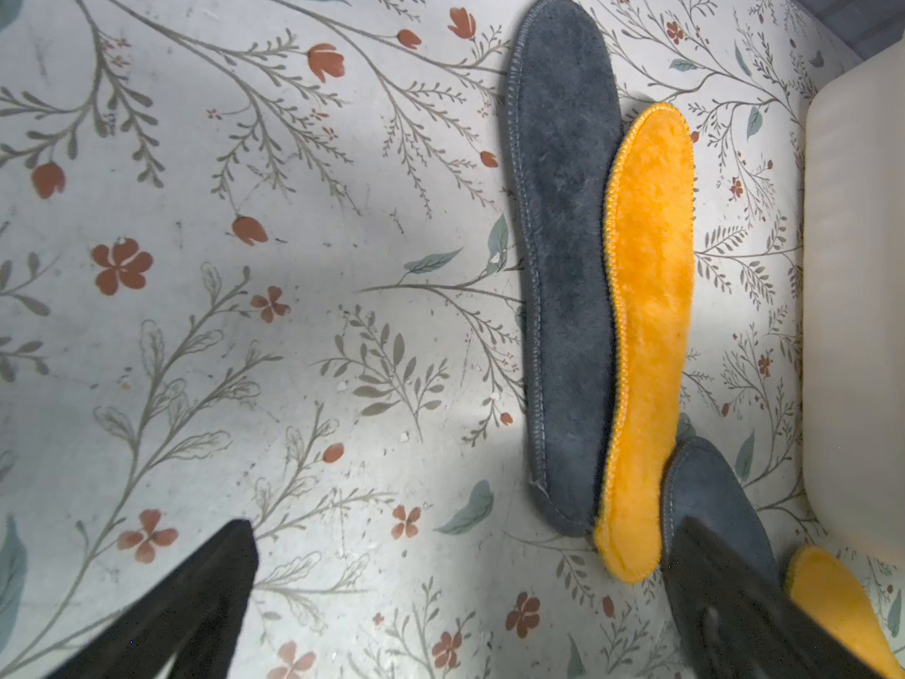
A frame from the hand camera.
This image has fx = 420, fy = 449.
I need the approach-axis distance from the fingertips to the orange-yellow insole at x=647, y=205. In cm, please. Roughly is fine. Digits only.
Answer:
17
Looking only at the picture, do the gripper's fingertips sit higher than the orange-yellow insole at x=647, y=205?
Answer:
no
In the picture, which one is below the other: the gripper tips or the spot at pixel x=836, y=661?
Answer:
the spot at pixel x=836, y=661
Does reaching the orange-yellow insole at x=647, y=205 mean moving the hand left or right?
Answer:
right
